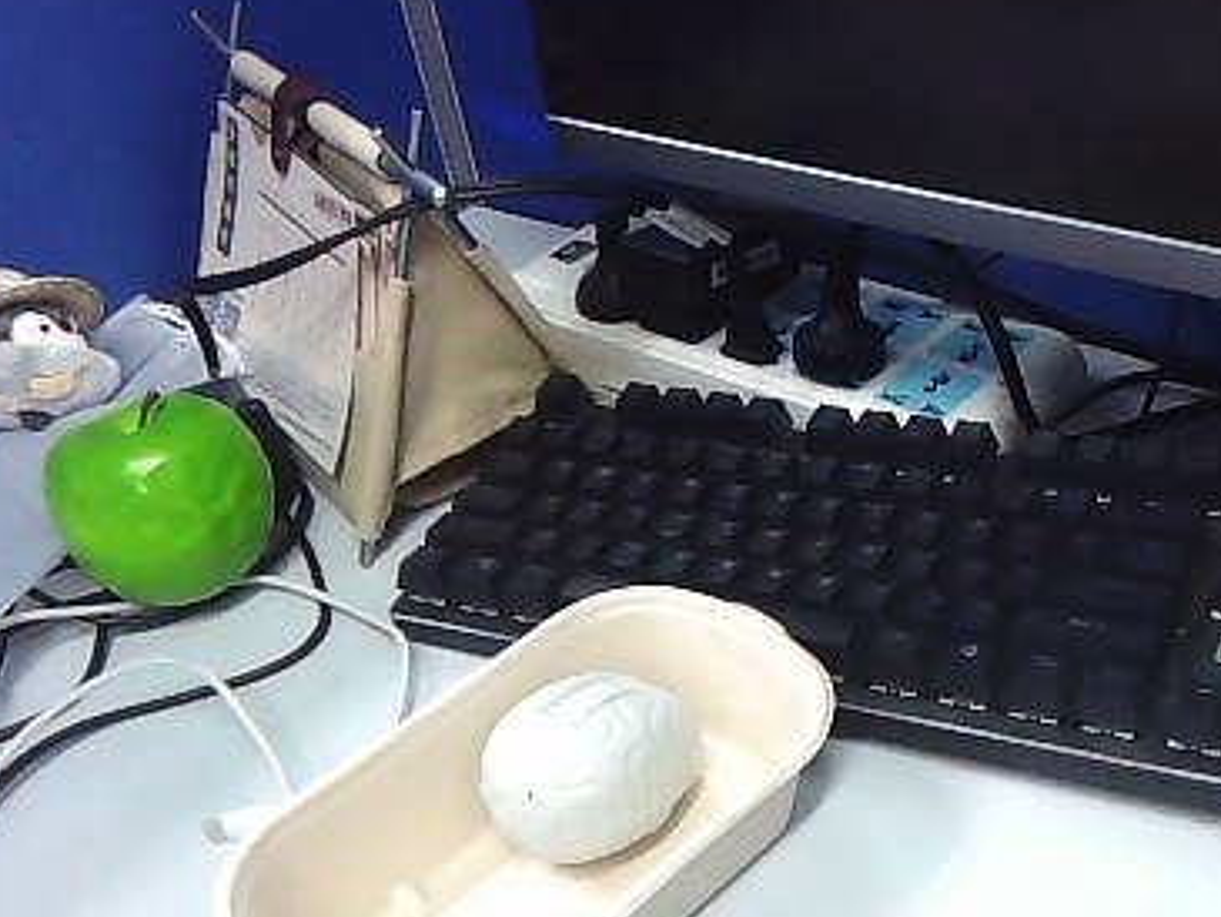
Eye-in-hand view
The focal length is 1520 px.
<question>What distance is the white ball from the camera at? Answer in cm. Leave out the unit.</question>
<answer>46</answer>
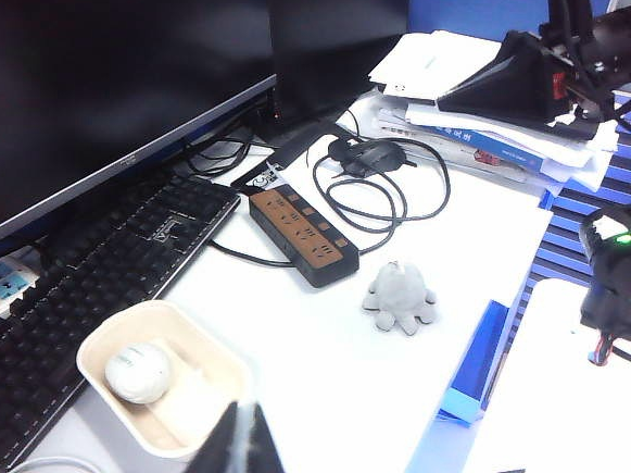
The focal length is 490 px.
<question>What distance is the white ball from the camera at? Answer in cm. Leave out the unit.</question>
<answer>48</answer>
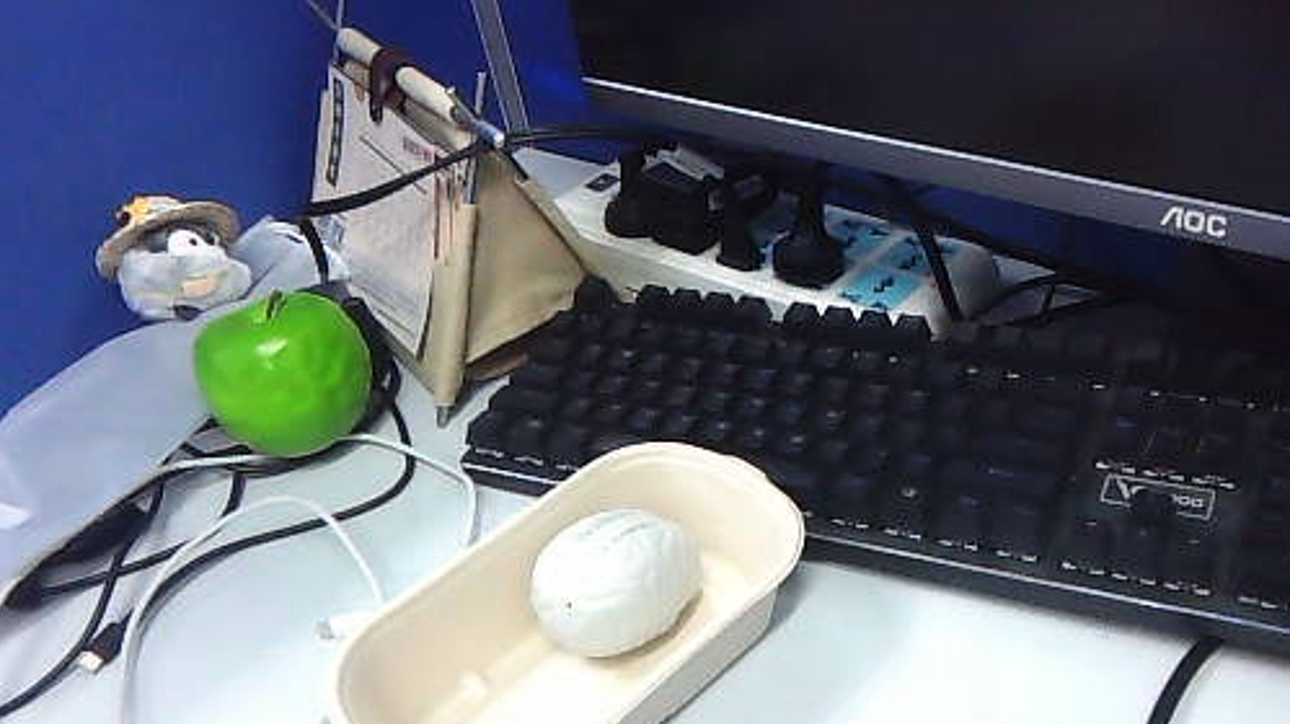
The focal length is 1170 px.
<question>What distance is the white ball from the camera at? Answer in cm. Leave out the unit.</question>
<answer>46</answer>
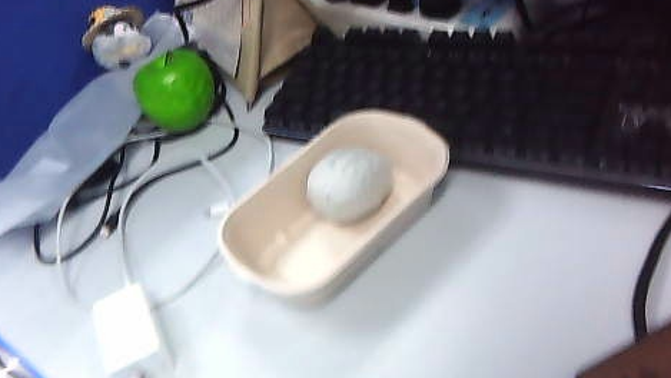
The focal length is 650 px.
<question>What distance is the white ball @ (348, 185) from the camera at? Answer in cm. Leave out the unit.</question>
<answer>50</answer>
